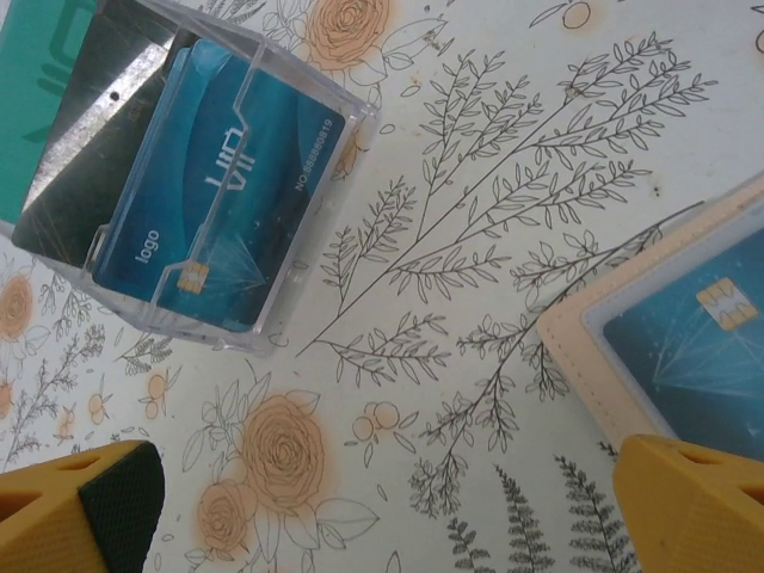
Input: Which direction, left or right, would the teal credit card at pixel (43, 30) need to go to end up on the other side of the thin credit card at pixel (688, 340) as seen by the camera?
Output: right
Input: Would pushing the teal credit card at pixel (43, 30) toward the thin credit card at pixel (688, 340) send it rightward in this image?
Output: yes
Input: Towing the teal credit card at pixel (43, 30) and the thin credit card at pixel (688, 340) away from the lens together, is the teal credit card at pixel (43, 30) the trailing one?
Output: no
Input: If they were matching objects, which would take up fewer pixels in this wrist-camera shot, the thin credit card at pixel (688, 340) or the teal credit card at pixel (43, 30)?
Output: the teal credit card
